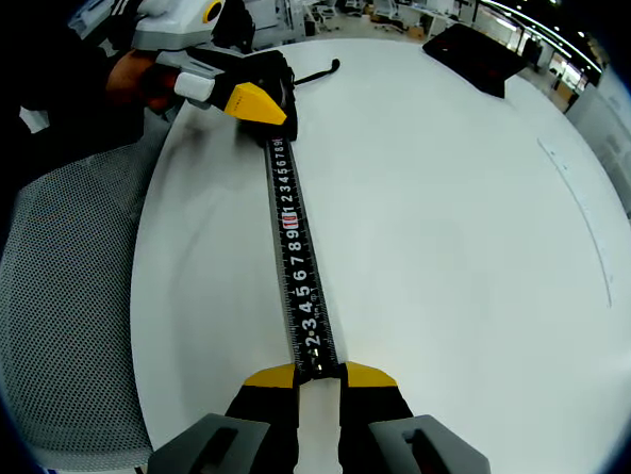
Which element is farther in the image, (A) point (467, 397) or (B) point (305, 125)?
(B) point (305, 125)

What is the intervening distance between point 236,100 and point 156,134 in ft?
0.682

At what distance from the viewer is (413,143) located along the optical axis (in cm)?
19.5

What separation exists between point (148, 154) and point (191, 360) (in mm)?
279

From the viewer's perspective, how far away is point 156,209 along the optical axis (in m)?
0.189

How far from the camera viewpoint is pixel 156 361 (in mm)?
125

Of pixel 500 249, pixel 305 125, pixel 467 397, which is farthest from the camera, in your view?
pixel 305 125

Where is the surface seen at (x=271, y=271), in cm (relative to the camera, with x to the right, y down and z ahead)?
(-3.0, 2.3, 15.1)

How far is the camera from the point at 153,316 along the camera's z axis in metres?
0.141

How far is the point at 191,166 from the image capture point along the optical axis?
209 mm

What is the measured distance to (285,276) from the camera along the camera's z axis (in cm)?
12.7

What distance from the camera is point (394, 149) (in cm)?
19.2

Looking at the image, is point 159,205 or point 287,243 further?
point 159,205

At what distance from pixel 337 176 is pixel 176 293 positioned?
0.531 feet

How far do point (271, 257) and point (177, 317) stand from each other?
90 millimetres

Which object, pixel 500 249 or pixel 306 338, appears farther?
pixel 500 249

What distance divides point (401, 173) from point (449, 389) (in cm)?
17.3

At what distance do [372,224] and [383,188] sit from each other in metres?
0.036

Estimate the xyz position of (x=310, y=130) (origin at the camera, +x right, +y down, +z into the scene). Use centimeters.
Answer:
(-0.6, -10.9, 21.2)

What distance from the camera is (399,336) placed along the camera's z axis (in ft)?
0.412

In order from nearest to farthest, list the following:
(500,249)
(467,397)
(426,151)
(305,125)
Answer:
(467,397)
(500,249)
(426,151)
(305,125)

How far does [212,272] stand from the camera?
0.506 ft

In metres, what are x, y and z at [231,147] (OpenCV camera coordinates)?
(-0.088, -0.095, 0.213)
